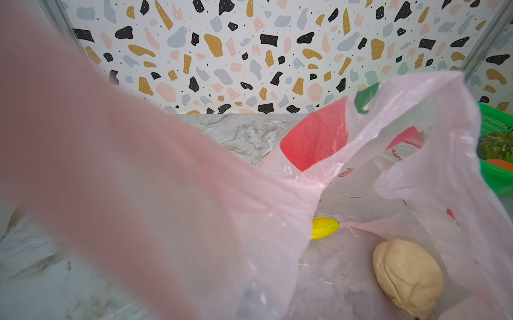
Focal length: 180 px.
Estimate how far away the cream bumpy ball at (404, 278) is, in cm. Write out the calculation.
Real size: about 7.3 cm
Opposite edges: (388, 296), (428, 254)
Size in the image = sqrt((428 - 388)^2 + (296 - 254)^2) = 58 px
Distance from the camera = focal length * real size / size in the image = 180 * 7.3 / 58 = 22.7 cm
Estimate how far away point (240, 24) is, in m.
0.490
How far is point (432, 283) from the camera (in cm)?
21.4
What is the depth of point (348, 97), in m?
0.097
